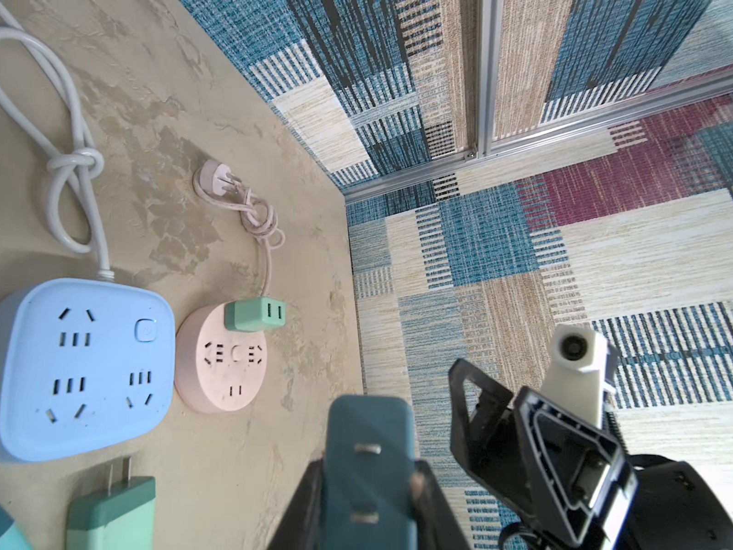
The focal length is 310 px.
Of the two, the point at x=353, y=418 and the point at x=52, y=401, the farther is the point at x=52, y=401.
The point at x=39, y=147 is at a depth of 0.21 m.
The camera depth at the point at x=456, y=320 is 0.73 m.
In camera coordinates, the point at x=507, y=188 has a depth of 0.75 m.
The point at x=245, y=200 sits 0.37 m from the camera.
